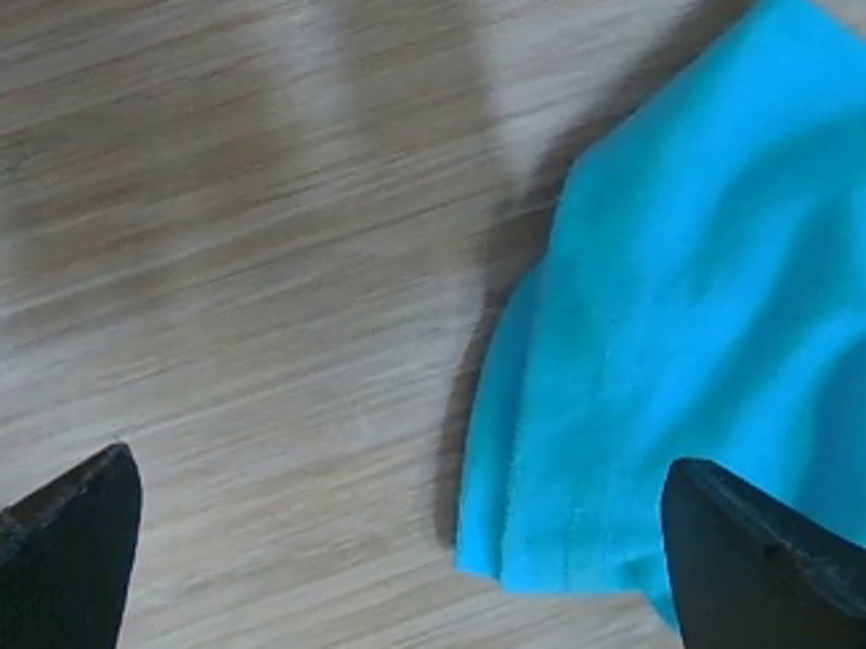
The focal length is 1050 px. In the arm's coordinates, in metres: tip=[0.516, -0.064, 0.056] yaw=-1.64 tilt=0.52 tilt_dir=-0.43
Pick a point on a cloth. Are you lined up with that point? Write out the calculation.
Cloth: at (811, 283)
Going straight down, the gripper lands at: (367, 364)
Error right in the picture ≈ 0.073 m
Error up in the picture ≈ 0.017 m
Picture right, in the arm's axes = (cos(yaw), sin(yaw)) = (cos(-1.64), sin(-1.64)) = (-0.069, -0.998)
Picture up, in the arm's axes = (-sin(yaw), cos(yaw)) = (0.998, -0.069)
Move = error right × picture right + error up × picture up = 0.073 × (-0.069, -0.998) + 0.017 × (0.998, -0.069) = (0.012, -0.074) m
Target = tip + move = (0.516, -0.064) + (0.012, -0.074) = (0.528, -0.138) m
Length of the move = √(0.012² + (-0.074)²) = 0.075 m
Lined up (within 0.02 m)? 0.075 ≥ 0.02, so no
